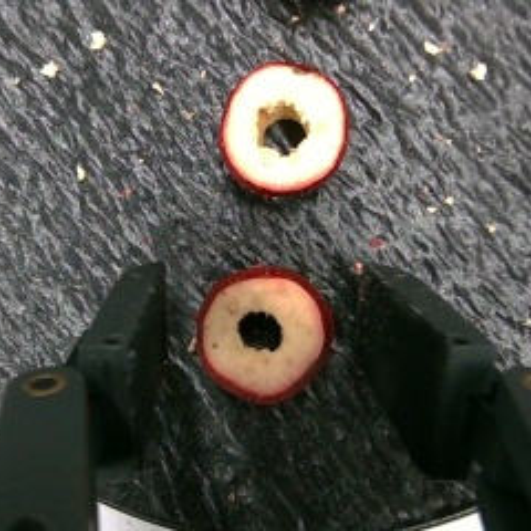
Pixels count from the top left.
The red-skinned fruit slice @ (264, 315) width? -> Best guess: 2.9 cm.
